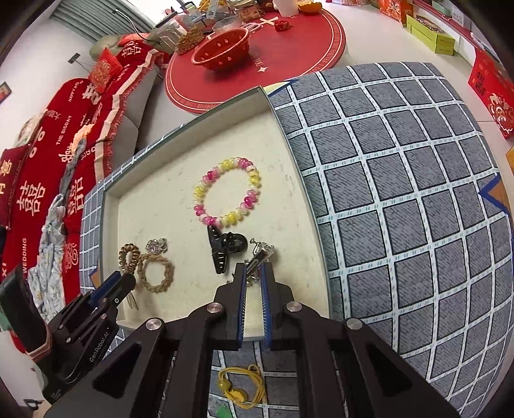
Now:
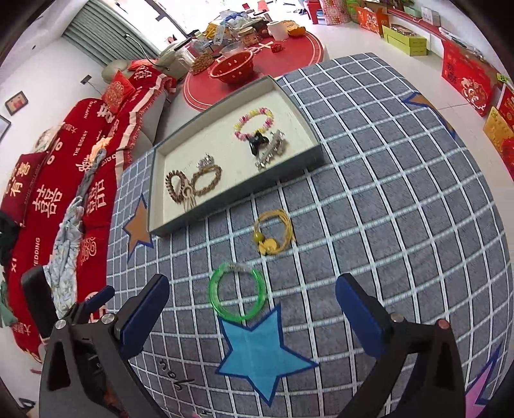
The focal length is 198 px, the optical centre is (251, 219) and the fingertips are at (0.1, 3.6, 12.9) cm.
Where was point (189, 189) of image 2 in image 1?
[141, 274]
